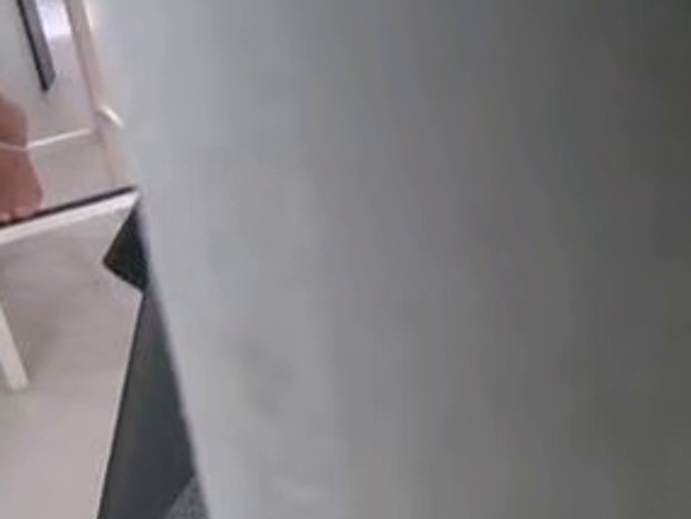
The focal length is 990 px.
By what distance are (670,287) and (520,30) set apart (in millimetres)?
15

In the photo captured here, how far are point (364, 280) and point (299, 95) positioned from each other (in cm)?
1.0

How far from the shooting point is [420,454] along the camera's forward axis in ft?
0.179

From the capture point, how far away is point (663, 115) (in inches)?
1.72

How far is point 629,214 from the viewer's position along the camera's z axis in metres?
0.046

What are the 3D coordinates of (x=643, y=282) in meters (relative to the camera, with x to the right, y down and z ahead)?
(0.015, 0.001, 0.047)

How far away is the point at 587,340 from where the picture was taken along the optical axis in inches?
1.93

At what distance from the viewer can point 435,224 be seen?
0.049m

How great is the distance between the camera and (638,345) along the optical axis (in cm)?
4.8

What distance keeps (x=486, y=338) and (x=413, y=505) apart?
0.47 inches

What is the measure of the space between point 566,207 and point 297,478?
0.024 meters

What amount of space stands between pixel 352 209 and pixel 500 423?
0.046ft

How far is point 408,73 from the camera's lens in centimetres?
4.7

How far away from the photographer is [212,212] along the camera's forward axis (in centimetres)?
5.6

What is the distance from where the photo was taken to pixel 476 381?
52mm

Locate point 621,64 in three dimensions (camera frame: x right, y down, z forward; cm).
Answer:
(1.3, -0.9, 4.3)

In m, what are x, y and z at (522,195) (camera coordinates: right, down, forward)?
(0.009, -0.003, 0.047)
